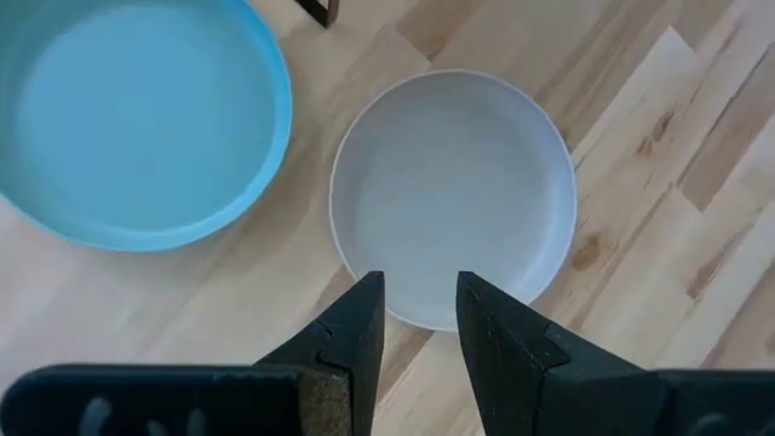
To get to the light blue plate at (147, 102), must the white plate at (453, 199) move right or left in the picture? left
Measured from the light blue plate at (147, 102), is the white plate at (453, 199) up or down in the camera frame? down
